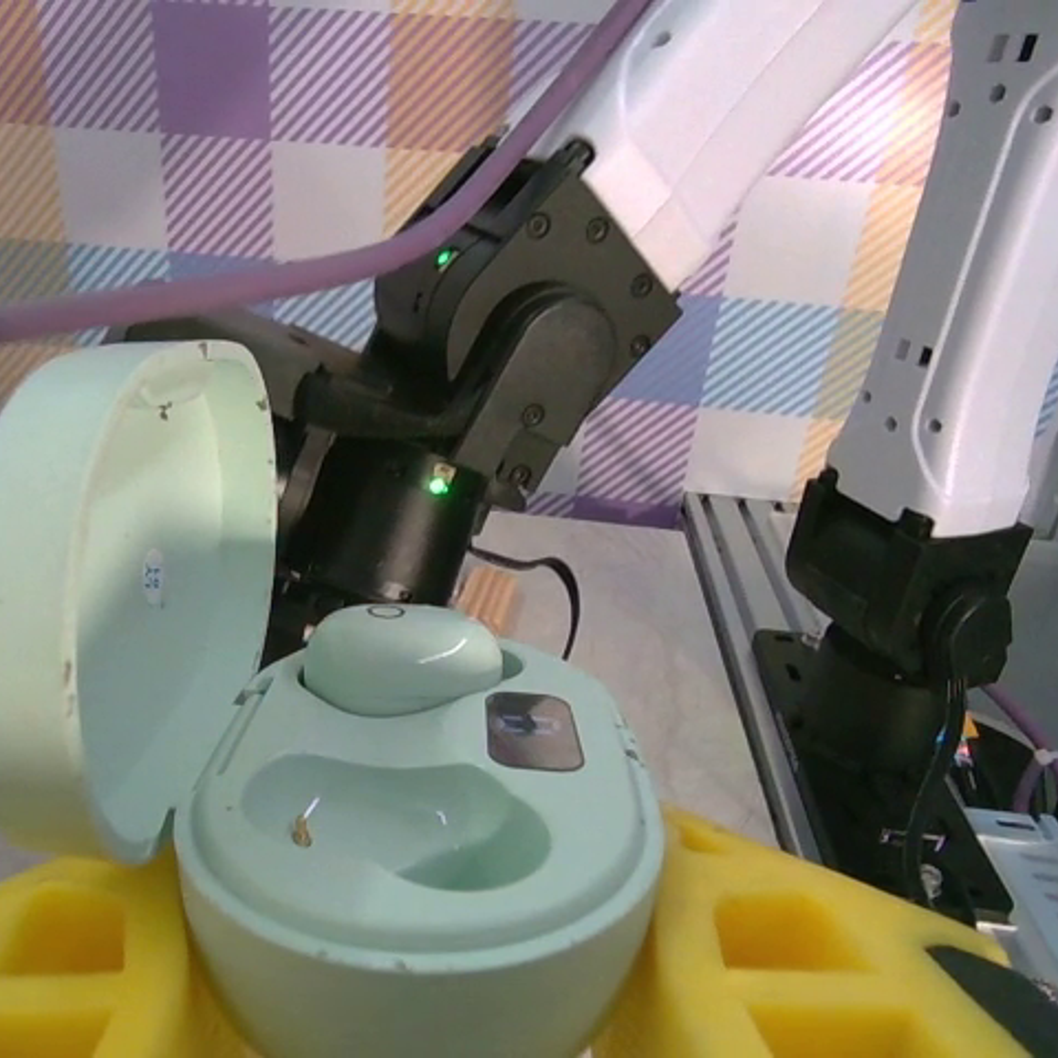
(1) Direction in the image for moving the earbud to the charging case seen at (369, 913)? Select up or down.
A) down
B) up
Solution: A
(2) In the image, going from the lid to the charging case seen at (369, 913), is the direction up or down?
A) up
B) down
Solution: B
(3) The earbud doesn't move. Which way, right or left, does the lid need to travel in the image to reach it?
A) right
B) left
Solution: A
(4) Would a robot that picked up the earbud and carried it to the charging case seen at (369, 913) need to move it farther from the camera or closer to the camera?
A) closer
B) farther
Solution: A
